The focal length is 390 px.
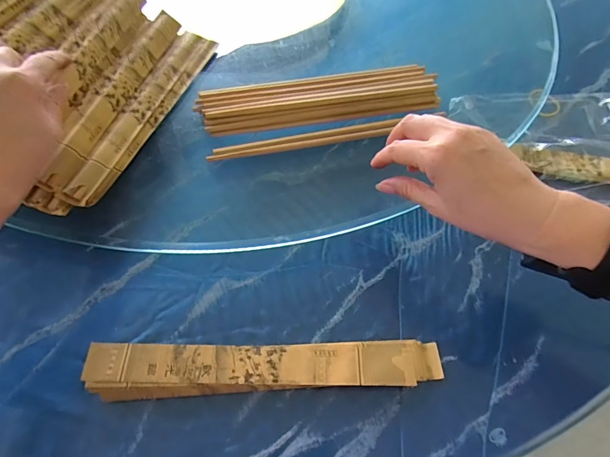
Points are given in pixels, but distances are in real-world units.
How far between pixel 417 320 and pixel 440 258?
73 mm

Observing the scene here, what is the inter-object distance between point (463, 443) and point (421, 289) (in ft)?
0.431

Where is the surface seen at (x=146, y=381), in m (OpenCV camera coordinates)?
(-0.126, 0.121, 0.311)

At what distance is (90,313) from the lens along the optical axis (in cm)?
35.2

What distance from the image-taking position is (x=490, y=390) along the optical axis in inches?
13.09

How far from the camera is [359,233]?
406 millimetres

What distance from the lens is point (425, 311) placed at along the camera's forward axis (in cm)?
36.7

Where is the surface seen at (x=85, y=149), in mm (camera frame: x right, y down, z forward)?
(-208, -75, 373)

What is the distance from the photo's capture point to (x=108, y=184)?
373 millimetres

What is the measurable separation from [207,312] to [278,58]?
1.052 ft

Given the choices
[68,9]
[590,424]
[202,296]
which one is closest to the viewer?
[202,296]

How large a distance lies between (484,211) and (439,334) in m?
0.132

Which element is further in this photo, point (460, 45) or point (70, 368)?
point (460, 45)

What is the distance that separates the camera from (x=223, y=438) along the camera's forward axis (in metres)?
0.308

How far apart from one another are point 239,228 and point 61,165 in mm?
171

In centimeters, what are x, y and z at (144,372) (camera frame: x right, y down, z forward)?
(-12.8, 11.6, 31.4)

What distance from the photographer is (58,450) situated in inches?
11.74

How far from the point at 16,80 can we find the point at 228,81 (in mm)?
223

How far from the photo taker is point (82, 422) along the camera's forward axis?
30.8 centimetres

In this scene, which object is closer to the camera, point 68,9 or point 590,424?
point 68,9

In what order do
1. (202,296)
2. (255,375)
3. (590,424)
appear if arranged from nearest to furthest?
1. (255,375)
2. (202,296)
3. (590,424)

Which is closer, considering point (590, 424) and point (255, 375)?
point (255, 375)

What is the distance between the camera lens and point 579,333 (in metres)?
0.398
